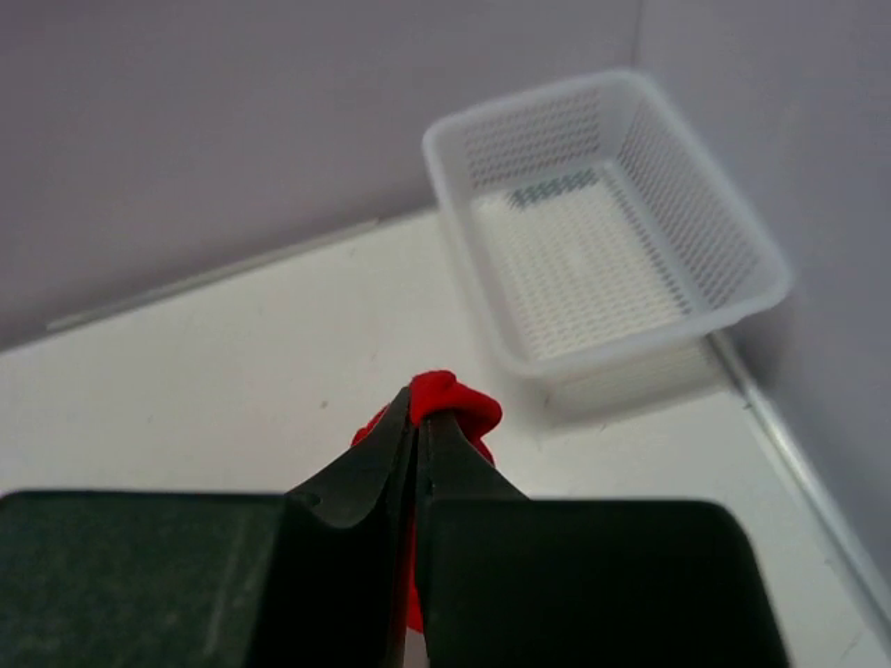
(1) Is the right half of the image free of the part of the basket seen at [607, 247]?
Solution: no
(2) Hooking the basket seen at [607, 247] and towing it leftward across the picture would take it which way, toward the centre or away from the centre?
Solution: toward the centre
